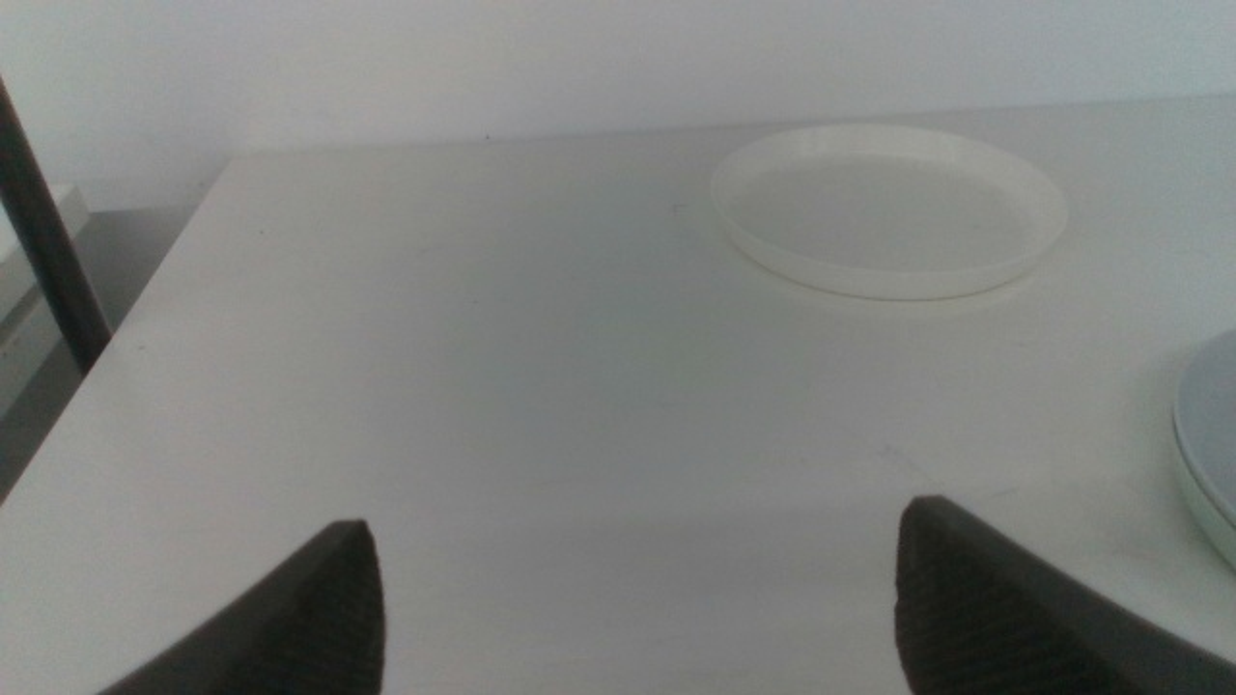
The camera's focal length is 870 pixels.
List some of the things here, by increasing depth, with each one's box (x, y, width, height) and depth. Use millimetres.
1. white round tray: [1174, 330, 62, 238], 358 mm
2. black pole: [0, 79, 110, 294], 377 mm
3. white round tray: [711, 125, 355, 174], 511 mm

